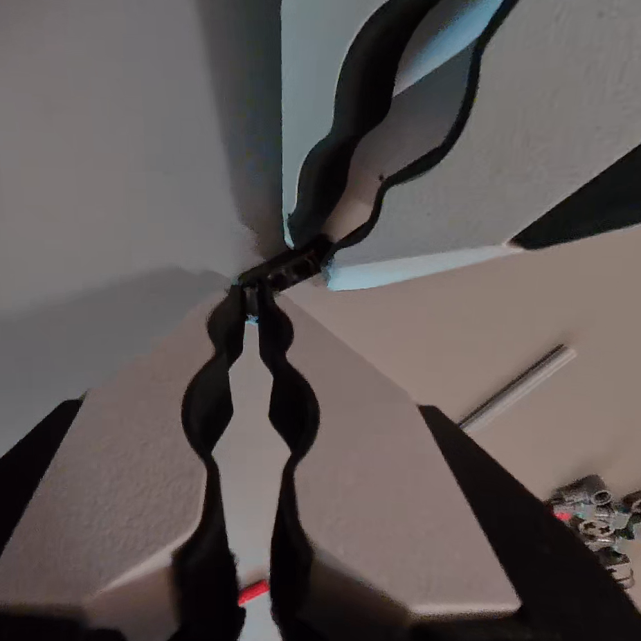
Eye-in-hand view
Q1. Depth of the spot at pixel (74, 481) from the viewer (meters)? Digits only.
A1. 0.074

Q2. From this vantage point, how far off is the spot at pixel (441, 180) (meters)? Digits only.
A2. 0.101

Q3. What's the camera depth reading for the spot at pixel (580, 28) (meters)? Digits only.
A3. 0.076

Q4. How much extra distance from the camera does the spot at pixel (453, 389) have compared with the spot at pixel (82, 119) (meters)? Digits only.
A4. 0.058

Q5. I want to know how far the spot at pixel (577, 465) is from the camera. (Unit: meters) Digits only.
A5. 0.220

